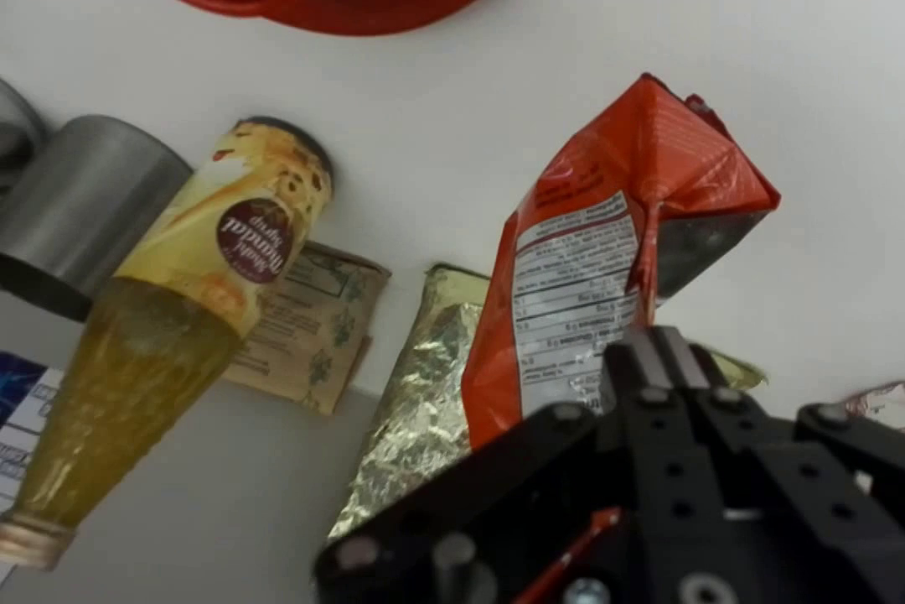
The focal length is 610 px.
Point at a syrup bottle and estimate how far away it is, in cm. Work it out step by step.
Position in the image: (209, 260)
Endpoints: (95, 299), (206, 389)
Size in pixels = √((206 - 95)² + (389 - 299)²) = 143 px
Real size ≈ 7.5 cm
Depth = focal length × real size / size in pixels = 610 × 7.5 / 143 = 32.0 cm
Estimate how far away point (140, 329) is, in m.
0.324
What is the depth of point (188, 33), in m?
0.360
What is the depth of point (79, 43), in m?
0.391
